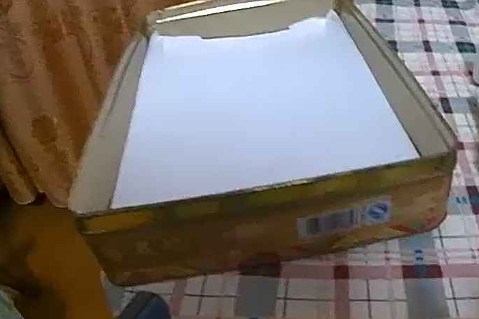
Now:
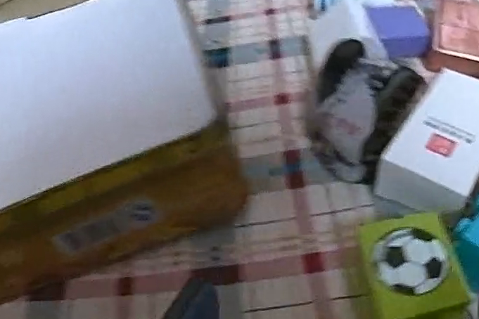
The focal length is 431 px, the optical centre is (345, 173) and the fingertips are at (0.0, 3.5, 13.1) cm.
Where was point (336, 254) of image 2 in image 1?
out of view
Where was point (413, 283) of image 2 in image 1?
out of view
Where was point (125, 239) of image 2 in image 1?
[352, 233]
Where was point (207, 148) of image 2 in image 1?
[446, 168]
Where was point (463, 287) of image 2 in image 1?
out of view
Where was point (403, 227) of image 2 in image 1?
out of view
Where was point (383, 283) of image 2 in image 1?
out of view
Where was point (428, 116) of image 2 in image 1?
out of view
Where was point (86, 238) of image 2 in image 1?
[325, 225]
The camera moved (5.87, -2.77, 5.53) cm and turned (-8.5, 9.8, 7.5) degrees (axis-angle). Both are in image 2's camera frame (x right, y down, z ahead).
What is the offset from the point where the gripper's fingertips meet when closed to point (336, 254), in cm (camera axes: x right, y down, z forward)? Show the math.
In image 1: out of view, so can't triangulate
Estimated depth ~ 17.7 cm
Right of the camera = (x - centre x) * depth / focal length = (336 - 345) * 17.7 / 431 = -0.4 cm
Down from the camera = (y - centre y) * depth / focal length = (254 - 173) * 17.7 / 431 = 3.3 cm
From the fingertips = (right, down, depth) - fingertips = (-0.4, 3.3, 17.7) - (0.0, 3.5, 13.1) = (-0.4, -0.2, 4.6) cm
Between the fingers? no
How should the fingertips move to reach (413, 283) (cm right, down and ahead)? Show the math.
In image 1: out of view, so can't triangulate
Estimated depth ~ 13.7 cm
Right of the camera = (x - centre x) * depth / focal length = (413 - 345) * 13.7 / 431 = 2.2 cm
Down from the camera = (y - centre y) * depth / focal length = (283 - 173) * 13.7 / 431 = 3.5 cm
From the fingertips = (right, down, depth) - fingertips = (2.2, 3.5, 13.7) - (0.0, 3.5, 13.1) = (2.2, 0.0, 0.6) cm
Between the fingers? maybe
